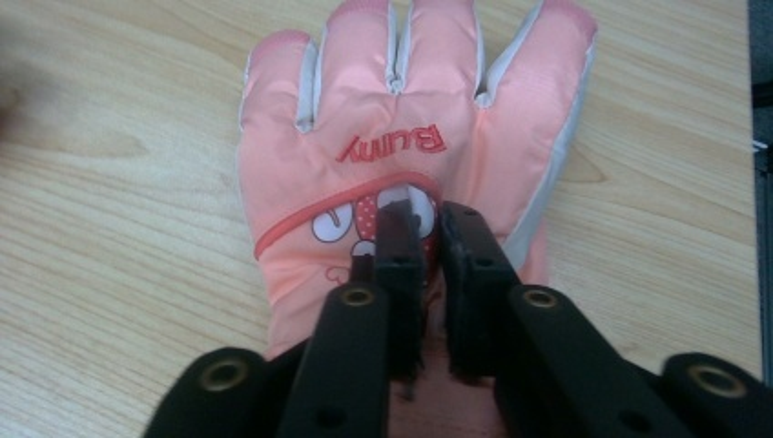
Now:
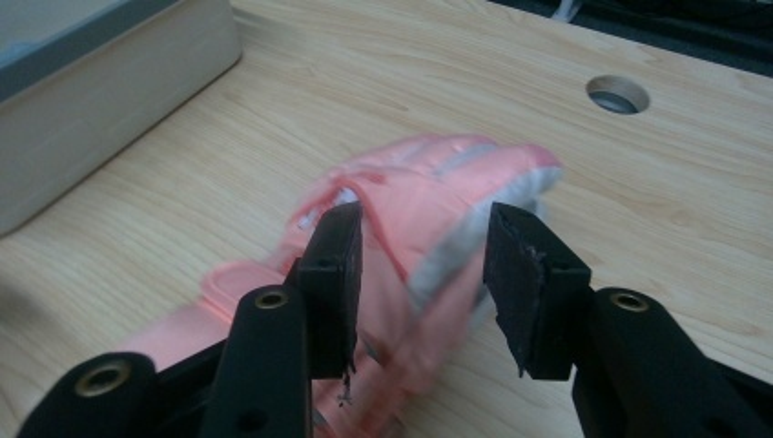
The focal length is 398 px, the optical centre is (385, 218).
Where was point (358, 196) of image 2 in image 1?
moved
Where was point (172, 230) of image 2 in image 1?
out of view
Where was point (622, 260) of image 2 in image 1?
[185, 145]
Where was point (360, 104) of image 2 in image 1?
out of view
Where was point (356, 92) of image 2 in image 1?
out of view
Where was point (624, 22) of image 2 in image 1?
out of view
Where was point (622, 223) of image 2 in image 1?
[212, 87]
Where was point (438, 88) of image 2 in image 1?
out of view
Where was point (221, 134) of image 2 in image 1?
out of view
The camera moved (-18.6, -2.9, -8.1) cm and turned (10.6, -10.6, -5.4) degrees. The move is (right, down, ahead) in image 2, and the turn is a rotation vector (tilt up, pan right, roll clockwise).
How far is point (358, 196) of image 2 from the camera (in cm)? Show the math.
In image 1: it moved, so can't triangulate
Depth by eye ~ 16.1 cm
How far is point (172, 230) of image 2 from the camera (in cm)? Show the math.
In image 1: out of view, so can't triangulate
Depth by eye ~ 25.3 cm
